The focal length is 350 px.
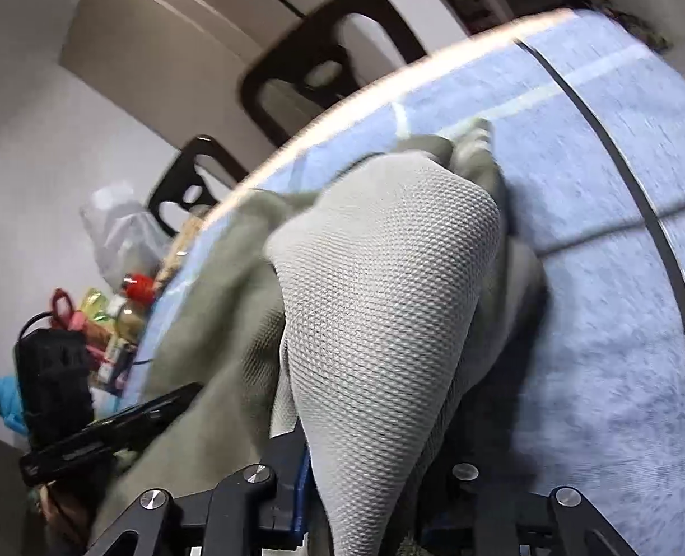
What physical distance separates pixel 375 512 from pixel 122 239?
1.04m

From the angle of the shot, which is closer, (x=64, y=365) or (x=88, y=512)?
(x=88, y=512)

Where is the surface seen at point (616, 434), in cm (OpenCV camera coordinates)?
(9.2, 4.9, 7.9)

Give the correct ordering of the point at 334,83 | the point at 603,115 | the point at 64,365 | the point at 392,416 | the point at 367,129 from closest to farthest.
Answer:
the point at 392,416
the point at 603,115
the point at 64,365
the point at 367,129
the point at 334,83

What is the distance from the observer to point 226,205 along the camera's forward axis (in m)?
0.68

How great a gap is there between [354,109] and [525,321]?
1.407 ft

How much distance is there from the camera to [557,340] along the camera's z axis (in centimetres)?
11.6

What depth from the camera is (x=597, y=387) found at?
0.09 meters

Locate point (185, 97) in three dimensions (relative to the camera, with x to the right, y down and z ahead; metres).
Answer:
(-0.569, -0.675, 1.044)

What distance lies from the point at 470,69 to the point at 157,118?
4.164ft

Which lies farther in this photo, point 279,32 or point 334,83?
point 279,32

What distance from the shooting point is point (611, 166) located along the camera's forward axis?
133 mm

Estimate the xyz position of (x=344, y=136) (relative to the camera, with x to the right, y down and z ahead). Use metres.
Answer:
(0.001, -0.184, 0.421)

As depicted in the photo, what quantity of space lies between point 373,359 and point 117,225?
103.1 cm

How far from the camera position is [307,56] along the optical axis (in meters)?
0.56

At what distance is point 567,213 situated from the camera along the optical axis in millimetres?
143

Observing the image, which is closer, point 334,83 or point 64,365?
point 64,365

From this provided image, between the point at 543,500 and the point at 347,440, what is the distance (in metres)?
0.05

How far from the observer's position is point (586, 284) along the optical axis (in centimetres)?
11.8

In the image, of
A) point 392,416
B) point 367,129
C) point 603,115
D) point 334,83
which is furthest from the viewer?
point 334,83

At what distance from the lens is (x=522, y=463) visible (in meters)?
0.10

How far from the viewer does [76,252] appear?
898mm

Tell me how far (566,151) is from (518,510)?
0.19m
